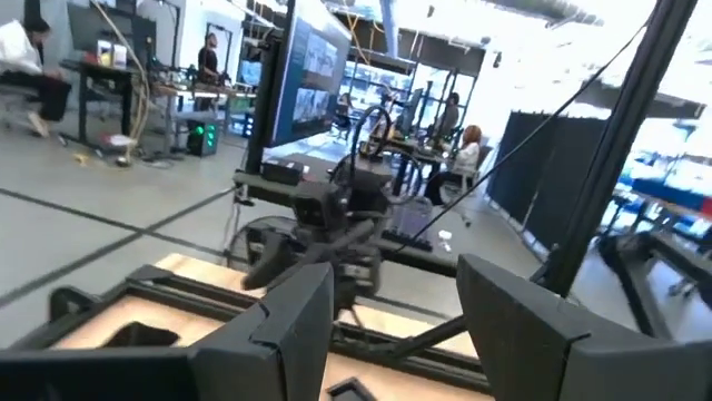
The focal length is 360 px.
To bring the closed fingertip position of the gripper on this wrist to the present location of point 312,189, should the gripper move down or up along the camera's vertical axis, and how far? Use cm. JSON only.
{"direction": "up", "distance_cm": 3.5}

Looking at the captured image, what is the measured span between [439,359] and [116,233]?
253.1 cm

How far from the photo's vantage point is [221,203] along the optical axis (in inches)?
133.11

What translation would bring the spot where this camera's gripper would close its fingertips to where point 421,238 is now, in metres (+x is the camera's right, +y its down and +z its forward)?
(0.180, 0.087, 0.991)

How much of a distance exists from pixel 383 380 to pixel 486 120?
519.1 cm

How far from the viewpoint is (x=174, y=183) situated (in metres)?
3.585

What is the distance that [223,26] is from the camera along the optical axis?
195.74 inches

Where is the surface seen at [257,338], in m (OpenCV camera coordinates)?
(-0.017, 0.023, 0.061)

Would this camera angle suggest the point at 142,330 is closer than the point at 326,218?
No

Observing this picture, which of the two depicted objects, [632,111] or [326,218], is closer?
[326,218]

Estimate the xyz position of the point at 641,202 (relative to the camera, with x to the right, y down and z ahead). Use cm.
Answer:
(308.7, -2.0, 389.6)

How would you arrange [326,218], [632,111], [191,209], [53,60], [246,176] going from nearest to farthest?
[326,218], [632,111], [246,176], [191,209], [53,60]

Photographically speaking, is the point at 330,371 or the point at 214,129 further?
the point at 214,129

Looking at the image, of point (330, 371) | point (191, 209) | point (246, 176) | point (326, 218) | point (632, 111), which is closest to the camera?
point (326, 218)

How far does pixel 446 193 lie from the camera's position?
4.089 m

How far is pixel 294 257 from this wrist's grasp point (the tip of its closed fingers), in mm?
329

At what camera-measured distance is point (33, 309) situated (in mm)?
1658

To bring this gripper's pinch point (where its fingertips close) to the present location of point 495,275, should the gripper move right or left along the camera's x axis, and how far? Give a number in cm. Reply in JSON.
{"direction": "right", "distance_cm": 2.3}

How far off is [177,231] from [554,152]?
4054 mm

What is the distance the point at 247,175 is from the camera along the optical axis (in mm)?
1089

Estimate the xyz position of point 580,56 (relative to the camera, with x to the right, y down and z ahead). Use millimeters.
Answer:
(2826, -1885, 4556)

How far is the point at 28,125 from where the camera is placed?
3850mm

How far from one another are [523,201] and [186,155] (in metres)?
4.361

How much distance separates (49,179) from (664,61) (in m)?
3.841

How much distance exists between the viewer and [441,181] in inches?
159.01

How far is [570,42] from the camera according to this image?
4.646 m

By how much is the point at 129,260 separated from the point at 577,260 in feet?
7.925
